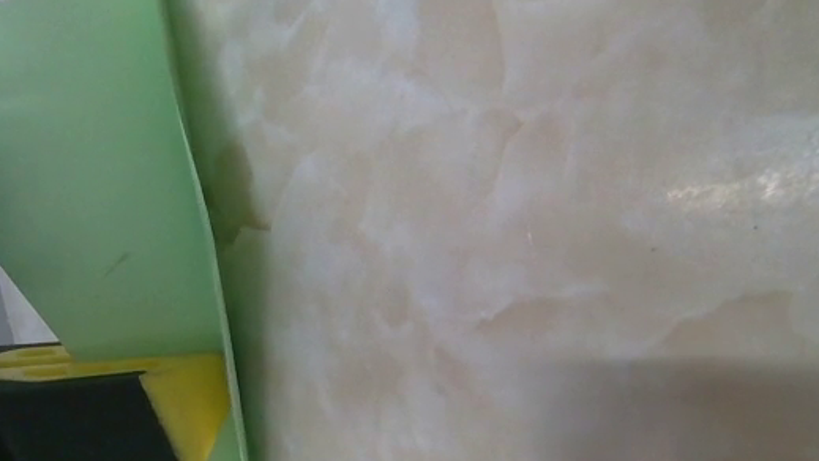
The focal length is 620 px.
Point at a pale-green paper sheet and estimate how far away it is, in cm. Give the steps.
Pixel: (98, 218)
Opposite edges: (13, 280), (212, 240)
Size in the image = √((212 - 13)² + (280 - 240)²) = 203 px
True size ≈ 6.0 cm
Depth = focal length × true size / size in the image = 620 × 6.0 / 203 = 18.3 cm
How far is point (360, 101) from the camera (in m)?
0.129
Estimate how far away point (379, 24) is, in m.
0.120
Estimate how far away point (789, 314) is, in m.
0.078
